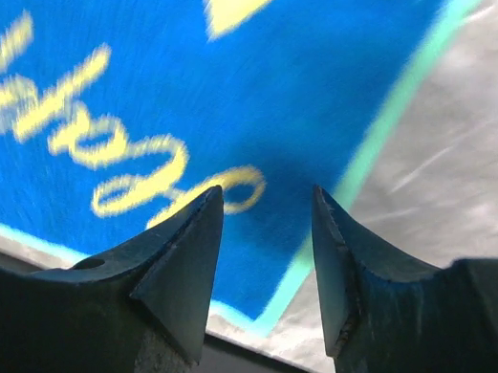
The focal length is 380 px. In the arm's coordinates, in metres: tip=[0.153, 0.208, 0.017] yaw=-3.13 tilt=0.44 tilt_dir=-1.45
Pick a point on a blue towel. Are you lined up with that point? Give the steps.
Blue towel: at (155, 61)
Going straight down, the gripper lands at: (267, 185)
Gap right in the image: about -0.040 m
Gap up in the image: about 0.050 m
Image right, in the arm's axes = (cos(yaw), sin(yaw)) = (cos(-3.13), sin(-3.13)) = (-1.000, -0.012)
Image up, in the arm's axes = (-sin(yaw), cos(yaw)) = (0.012, -1.000)
Move = gap right * image right + gap up * image up = -0.040 * (-1.000, -0.012) + 0.050 * (0.012, -1.000) = (0.041, -0.050) m
New position = tip + move = (0.153, 0.208) + (0.041, -0.050) = (0.194, 0.158) m
Length of the move = sqrt(0.041^2 + (-0.050)^2) = 0.065 m
Lined up (within 0.02 m)? 0.065 >= 0.02, so no
